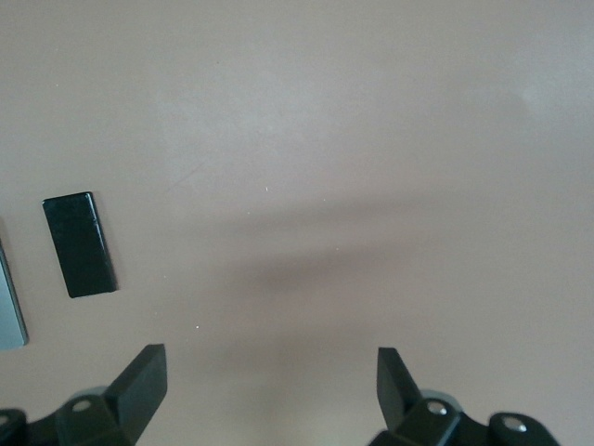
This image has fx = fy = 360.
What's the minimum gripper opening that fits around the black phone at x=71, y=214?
7.7 cm.
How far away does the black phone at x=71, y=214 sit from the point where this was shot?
53.9 cm.
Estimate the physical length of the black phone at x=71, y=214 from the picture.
15.7 cm.
